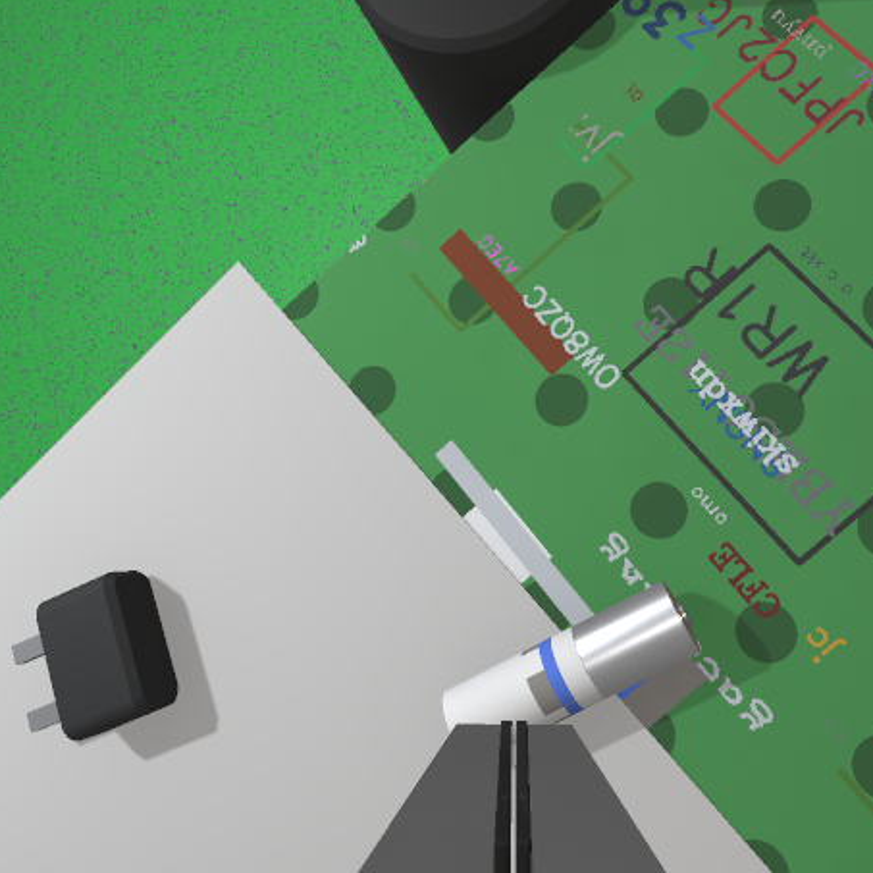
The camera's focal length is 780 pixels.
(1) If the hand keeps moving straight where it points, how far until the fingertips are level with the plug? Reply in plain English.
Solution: Estimated 11.7 centimetres.
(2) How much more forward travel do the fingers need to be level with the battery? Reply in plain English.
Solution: Roughly 8.7 centimetres ahead of the tips.
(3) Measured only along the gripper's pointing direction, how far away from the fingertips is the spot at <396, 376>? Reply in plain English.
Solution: About 13.4 centimetres.
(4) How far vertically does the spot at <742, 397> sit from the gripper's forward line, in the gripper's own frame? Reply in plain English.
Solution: The spot at <742, 397> is 5.9 centimetres up.
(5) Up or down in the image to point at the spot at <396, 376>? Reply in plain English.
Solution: Up, toward the spot at <396, 376>.
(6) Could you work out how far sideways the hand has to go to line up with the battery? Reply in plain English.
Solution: Something like 1.7 centimetres right.
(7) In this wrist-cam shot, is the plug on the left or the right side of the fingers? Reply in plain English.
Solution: Left for the plug.
